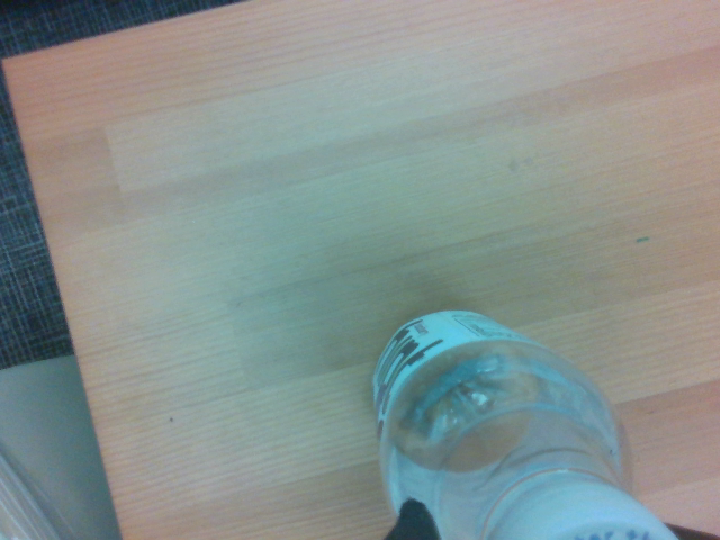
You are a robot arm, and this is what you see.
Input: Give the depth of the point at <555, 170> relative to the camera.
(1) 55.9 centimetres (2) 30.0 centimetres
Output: 2
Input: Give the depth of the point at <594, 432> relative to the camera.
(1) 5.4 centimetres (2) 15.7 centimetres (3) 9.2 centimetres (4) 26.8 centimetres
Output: 2
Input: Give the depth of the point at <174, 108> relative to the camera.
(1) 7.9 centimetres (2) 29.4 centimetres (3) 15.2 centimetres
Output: 2
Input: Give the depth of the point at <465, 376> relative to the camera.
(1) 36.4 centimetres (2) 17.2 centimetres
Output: 2
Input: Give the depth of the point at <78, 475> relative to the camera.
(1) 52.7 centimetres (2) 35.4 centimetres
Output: 1
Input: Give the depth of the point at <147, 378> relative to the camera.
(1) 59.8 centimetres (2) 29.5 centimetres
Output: 2
